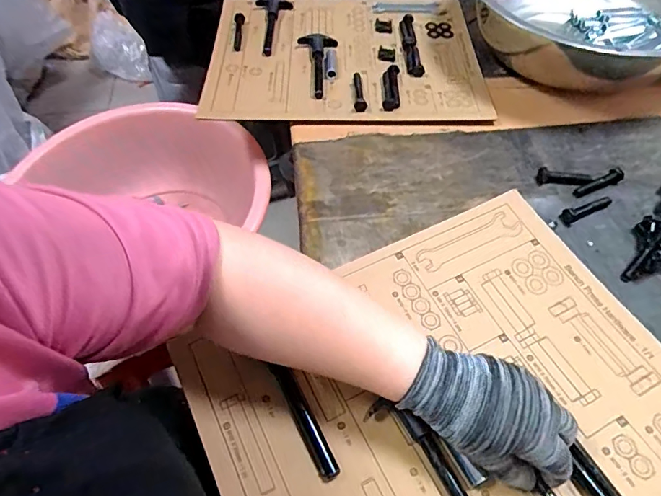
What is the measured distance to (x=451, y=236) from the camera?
0.463 meters

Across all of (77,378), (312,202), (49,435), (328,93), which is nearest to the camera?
(49,435)

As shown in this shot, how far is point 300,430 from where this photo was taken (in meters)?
0.358

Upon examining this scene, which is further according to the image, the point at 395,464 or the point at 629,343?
the point at 629,343

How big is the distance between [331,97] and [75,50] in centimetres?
167.3

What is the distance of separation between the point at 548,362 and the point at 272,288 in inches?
10.15

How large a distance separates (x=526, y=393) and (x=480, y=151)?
0.340 meters

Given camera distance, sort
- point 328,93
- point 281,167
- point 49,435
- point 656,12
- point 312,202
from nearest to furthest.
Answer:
point 49,435 → point 312,202 → point 328,93 → point 656,12 → point 281,167

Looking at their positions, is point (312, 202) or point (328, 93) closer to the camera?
point (312, 202)

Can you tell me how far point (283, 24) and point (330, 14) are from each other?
0.259ft

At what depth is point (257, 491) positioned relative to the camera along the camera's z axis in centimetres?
33.4

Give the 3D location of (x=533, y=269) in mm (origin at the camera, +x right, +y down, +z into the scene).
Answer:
(197, 21, 447)

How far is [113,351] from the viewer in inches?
10.23

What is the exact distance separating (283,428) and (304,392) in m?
0.031

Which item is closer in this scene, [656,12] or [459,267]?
[459,267]

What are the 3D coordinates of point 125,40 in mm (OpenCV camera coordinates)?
(-816, -824, 1831)

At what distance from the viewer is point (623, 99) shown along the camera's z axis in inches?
24.19

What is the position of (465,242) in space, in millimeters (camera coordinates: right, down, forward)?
(134, -5, 460)

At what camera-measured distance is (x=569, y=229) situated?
0.502 m

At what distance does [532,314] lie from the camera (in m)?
0.422

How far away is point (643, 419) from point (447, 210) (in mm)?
260

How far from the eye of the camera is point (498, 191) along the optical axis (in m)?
0.525

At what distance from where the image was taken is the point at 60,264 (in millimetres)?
215
